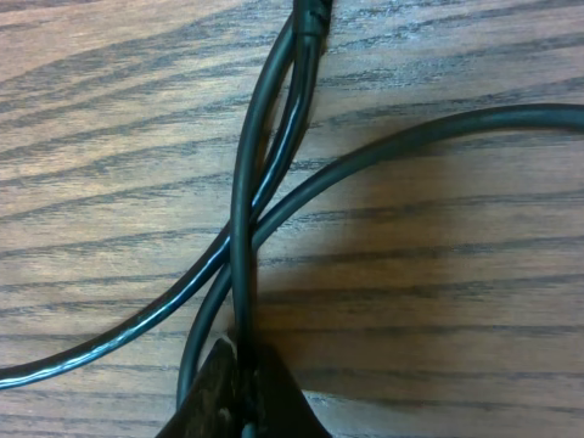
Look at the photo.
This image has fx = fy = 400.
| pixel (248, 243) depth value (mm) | 90 |
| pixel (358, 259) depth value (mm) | 90 |
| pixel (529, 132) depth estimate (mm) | 82 |
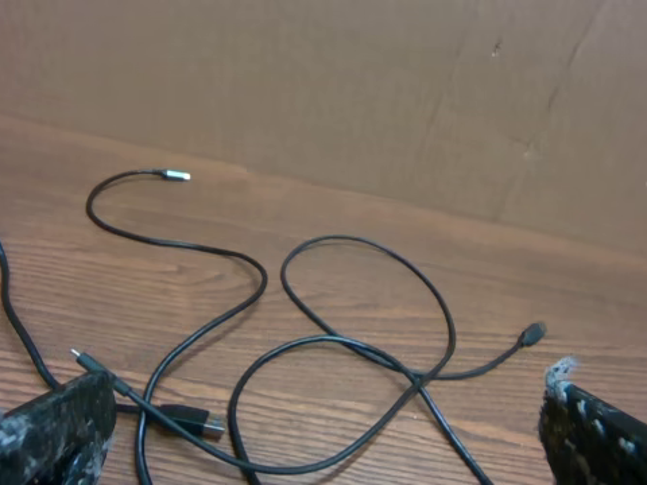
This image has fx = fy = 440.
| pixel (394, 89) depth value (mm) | 561 |
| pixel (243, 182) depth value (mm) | 563 |
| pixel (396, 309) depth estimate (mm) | 408 |
